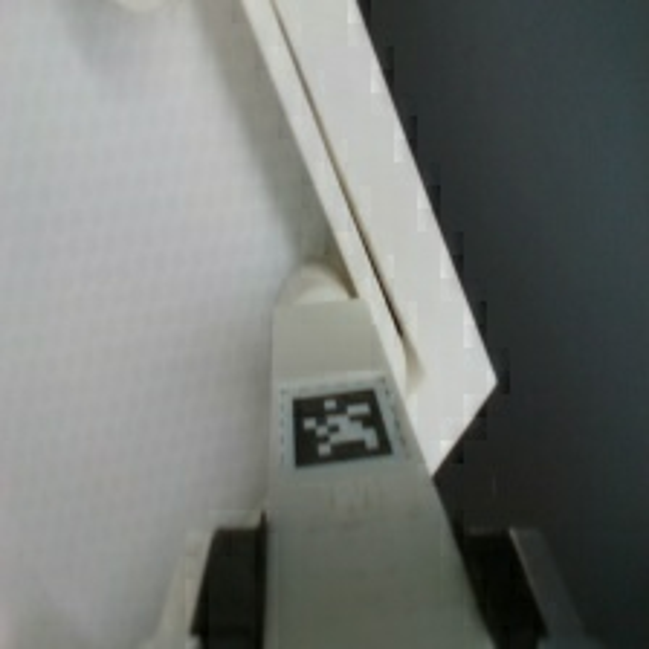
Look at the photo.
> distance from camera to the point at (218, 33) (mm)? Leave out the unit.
163
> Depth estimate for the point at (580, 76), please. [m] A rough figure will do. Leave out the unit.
0.19
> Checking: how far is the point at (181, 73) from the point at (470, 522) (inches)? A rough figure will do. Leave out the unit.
6
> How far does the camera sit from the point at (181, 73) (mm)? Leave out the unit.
163
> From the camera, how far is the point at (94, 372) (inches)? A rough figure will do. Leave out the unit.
7
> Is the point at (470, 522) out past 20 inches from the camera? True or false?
False
